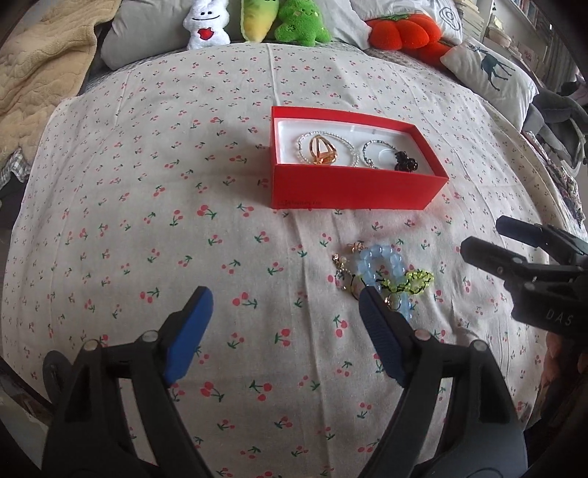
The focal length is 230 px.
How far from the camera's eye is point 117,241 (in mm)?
175

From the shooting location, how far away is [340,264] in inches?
7.38

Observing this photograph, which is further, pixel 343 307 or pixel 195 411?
pixel 343 307

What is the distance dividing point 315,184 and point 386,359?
143mm

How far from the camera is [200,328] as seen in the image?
0.09 m

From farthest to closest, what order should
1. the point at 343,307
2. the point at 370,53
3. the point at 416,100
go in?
the point at 370,53, the point at 416,100, the point at 343,307

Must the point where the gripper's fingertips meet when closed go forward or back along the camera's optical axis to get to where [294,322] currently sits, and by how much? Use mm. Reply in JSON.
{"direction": "forward", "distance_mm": 27}

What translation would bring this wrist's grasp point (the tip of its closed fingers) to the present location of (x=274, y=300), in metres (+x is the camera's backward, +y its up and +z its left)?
(-0.035, -0.017, 0.007)

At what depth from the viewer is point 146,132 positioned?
25.4 cm

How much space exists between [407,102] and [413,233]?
32.0 centimetres

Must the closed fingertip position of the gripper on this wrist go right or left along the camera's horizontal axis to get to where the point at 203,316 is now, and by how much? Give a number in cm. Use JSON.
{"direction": "left", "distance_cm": 3.7}

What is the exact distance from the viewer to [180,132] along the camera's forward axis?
0.826 feet

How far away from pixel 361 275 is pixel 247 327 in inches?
4.02

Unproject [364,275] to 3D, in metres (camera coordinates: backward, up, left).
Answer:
(-0.180, -0.037, -0.067)

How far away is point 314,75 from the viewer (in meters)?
0.33

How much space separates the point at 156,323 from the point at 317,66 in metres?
0.46

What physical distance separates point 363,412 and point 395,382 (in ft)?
0.11

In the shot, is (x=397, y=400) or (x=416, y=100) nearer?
(x=397, y=400)

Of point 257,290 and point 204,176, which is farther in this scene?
point 204,176

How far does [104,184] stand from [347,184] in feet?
0.91

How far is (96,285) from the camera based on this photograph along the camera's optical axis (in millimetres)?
152

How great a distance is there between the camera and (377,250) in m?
0.19

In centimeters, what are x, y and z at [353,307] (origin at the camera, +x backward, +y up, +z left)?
(-16.8, -6.0, -5.6)

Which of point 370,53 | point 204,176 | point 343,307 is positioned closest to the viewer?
point 343,307

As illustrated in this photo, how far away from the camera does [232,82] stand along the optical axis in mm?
312

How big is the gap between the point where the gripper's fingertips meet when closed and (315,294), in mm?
48

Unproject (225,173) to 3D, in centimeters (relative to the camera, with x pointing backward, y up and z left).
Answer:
(-22.0, 5.9, 6.0)
